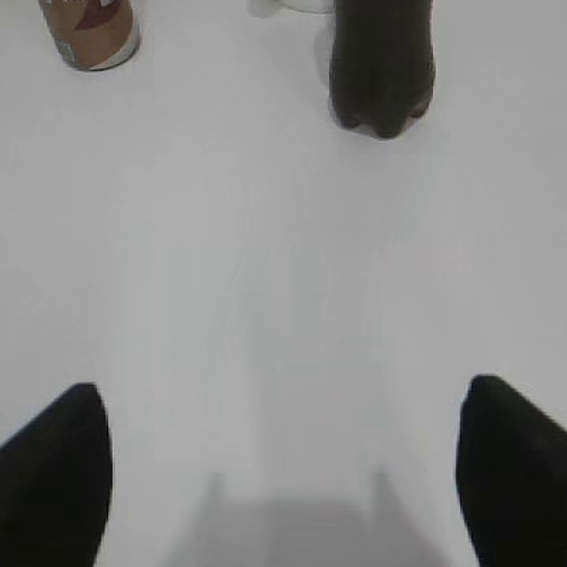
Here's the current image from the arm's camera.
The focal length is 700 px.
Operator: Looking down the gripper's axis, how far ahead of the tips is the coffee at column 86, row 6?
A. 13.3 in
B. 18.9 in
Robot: A
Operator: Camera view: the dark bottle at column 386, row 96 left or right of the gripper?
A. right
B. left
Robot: A
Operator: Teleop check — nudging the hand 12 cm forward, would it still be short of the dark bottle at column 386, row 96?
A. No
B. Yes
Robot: B
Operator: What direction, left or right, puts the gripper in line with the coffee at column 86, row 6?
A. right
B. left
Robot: B
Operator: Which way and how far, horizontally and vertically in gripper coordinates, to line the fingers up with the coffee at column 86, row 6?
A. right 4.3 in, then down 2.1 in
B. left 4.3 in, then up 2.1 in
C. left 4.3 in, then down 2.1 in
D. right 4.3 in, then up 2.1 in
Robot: B
